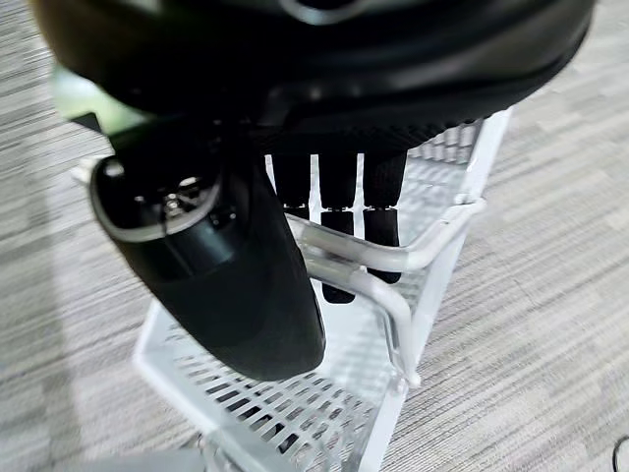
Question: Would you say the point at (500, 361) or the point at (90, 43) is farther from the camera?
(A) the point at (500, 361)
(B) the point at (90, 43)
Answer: A

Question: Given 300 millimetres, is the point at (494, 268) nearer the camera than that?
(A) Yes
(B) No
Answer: B

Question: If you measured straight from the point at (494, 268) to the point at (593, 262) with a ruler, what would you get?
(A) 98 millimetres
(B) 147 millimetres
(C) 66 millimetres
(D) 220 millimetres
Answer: D

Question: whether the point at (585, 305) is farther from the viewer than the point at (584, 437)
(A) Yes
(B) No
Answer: A

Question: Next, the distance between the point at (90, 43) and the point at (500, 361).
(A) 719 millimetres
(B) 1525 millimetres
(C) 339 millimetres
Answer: A

